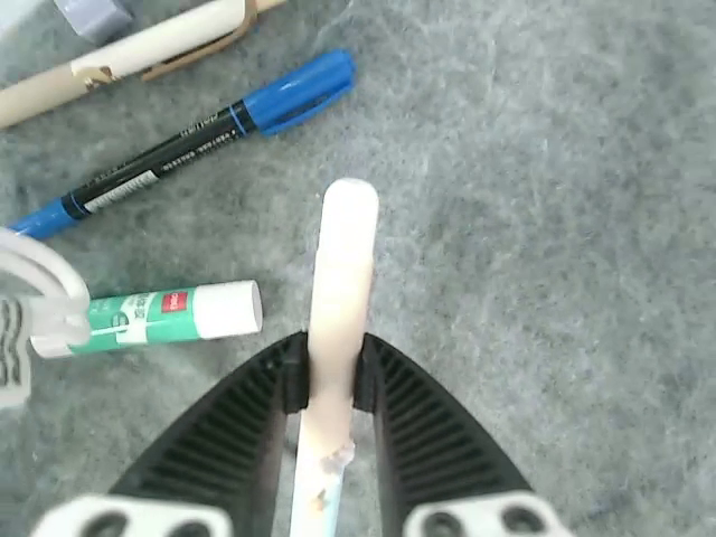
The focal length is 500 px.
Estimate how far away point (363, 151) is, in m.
0.194
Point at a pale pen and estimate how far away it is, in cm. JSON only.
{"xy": [341, 270], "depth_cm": 12.3}
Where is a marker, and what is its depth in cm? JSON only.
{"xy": [191, 139], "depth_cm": 18.5}
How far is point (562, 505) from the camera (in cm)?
22.0
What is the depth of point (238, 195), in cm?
19.6
